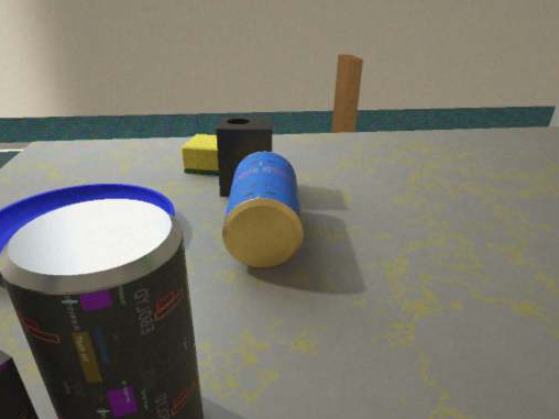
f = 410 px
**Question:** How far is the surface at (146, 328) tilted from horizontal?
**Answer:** roughly 90°

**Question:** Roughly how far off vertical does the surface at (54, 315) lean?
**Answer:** roughly 0°

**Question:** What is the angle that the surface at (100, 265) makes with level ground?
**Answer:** roughly 2°

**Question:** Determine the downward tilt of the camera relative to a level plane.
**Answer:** roughly 26°

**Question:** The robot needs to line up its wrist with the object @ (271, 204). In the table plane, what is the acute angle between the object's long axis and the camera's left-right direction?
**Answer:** roughly 89°

